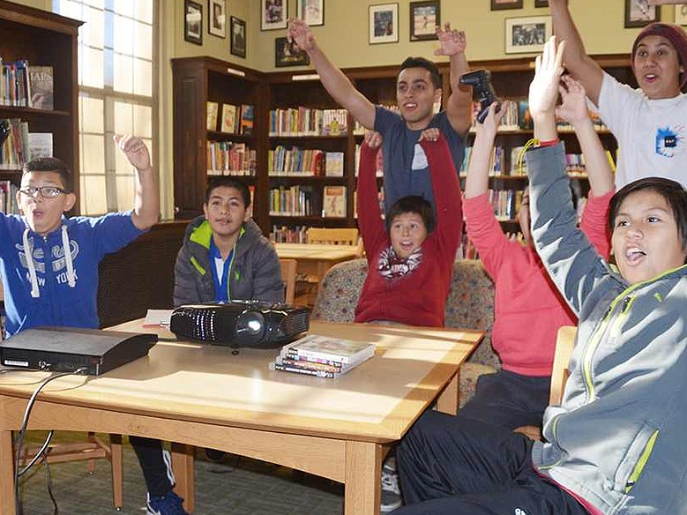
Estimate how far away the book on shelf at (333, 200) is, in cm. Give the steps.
Edge pixels: (334, 185), (334, 218)
Real size ≈ 30.6 cm
Size in pixels = 218 − 185 = 33 px
Focal length ≈ 760 px
Depth = focal length × real size / size in pixels = 760 × 30.6 / 33 = 704.7 cm
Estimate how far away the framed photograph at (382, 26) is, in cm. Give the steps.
Edge pixels: (383, 4), (383, 44)
Real size ≈ 37.1 cm
Size in pixels = 44 − 4 = 40 px
Depth = focal length × real size / size in pixels = 760 × 37.1 / 40 = 704.9 cm
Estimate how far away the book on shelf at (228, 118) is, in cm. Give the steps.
Edge pixels: (229, 104), (228, 133)
Real size ≈ 26.1 cm
Size in pixels = √((229 − 228)² + (133 − 104)²) = 29 px
Depth = focal length × real size / size in pixels = 760 × 26.1 / 29 = 684.0 cm
